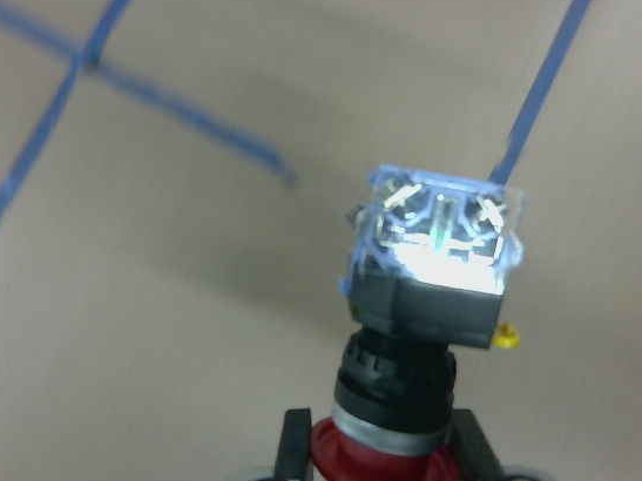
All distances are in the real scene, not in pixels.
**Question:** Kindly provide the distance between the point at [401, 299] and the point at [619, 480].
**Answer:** The estimated distance from the point at [619, 480] to the point at [401, 299] is 23.1 cm.

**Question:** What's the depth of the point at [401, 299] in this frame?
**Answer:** The depth of the point at [401, 299] is 12.6 cm.

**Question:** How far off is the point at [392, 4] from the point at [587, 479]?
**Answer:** A straight line from the point at [587, 479] to the point at [392, 4] would be 28.4 cm long.

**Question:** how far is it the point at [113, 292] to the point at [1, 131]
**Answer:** The distance of the point at [113, 292] from the point at [1, 131] is about 11.1 cm.

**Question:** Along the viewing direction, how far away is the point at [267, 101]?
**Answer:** The point at [267, 101] sits 31.0 cm from the camera.

